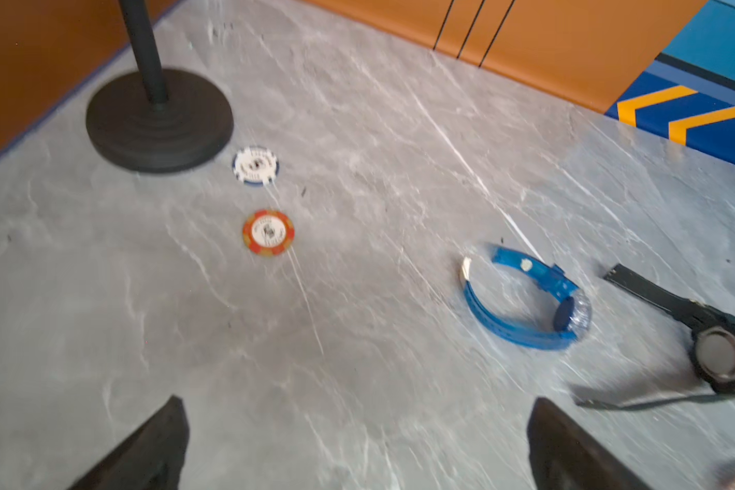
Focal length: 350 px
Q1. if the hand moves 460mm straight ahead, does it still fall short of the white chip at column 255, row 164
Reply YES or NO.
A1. NO.

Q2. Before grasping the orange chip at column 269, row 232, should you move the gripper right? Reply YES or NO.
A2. NO.

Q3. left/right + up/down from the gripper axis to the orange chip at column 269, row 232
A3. Move 0.074m to the left and 0.045m down.

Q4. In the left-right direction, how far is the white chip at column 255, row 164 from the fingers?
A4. That's 0.094m to the left.

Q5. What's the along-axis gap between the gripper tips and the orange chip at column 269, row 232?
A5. 0.181m from the fingertips.

